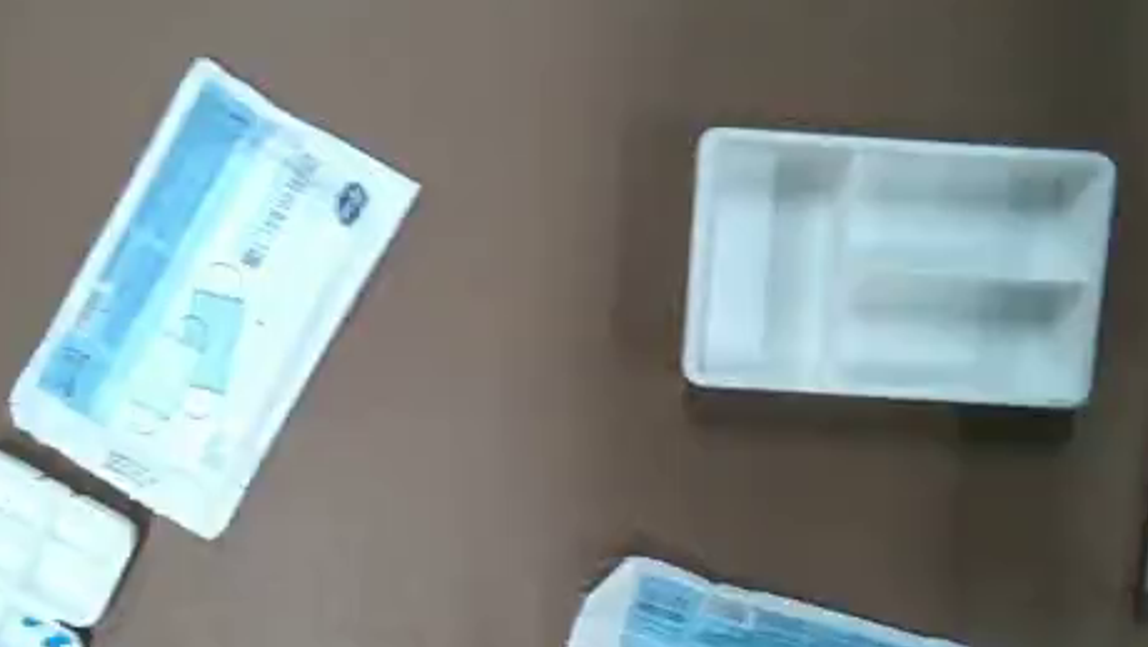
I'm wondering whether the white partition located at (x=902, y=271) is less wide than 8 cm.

No

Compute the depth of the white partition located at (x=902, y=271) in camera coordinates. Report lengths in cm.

The camera is 57.8 cm from the white partition located at (x=902, y=271).

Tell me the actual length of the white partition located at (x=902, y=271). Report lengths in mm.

Somewhere around 240 mm.

